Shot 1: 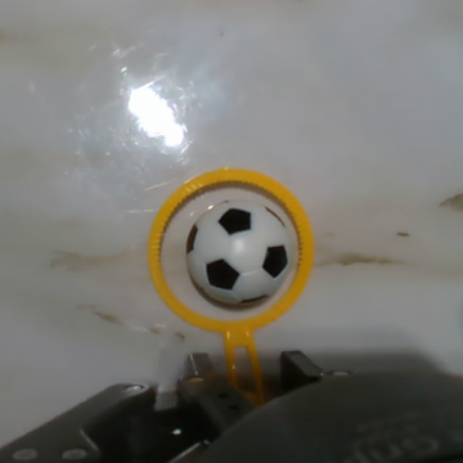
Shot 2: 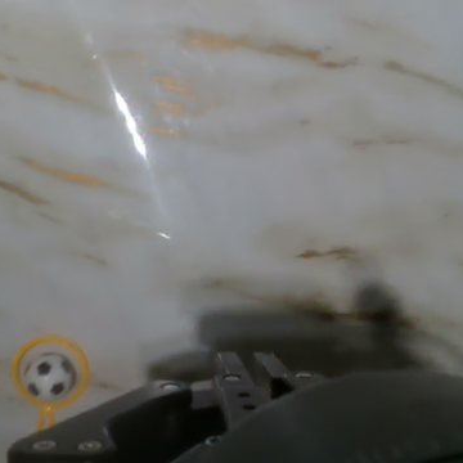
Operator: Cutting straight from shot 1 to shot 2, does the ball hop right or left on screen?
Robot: Left.
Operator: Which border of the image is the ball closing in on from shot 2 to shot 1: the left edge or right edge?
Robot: Right edge.
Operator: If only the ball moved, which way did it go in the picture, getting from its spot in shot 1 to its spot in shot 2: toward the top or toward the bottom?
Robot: Toward the bottom.
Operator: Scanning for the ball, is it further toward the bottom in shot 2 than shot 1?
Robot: Yes.
